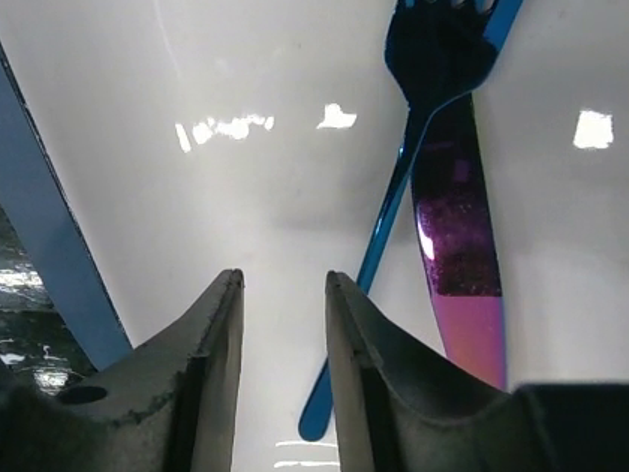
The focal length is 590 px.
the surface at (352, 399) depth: 3.4 inches
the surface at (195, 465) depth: 3.0 inches
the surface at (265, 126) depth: 5.6 inches
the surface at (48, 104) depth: 5.1 inches
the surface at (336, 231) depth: 6.5 inches
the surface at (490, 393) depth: 3.0 inches
